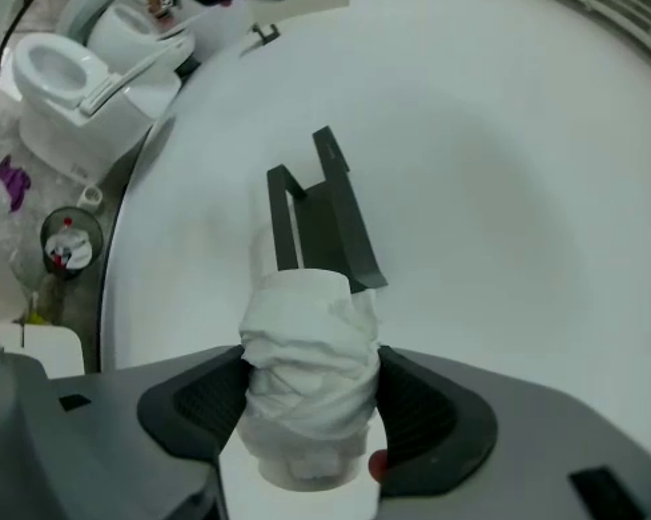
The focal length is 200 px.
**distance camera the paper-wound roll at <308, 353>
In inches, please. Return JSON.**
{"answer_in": 2.9}

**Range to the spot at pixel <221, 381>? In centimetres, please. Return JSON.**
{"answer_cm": 6.4}

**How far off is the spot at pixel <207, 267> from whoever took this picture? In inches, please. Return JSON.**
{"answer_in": 13.3}

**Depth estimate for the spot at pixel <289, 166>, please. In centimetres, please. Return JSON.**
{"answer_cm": 31.8}

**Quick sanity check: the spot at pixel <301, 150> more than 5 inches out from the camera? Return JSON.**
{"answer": true}

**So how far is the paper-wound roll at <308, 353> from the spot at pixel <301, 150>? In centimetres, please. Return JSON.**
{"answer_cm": 33.3}

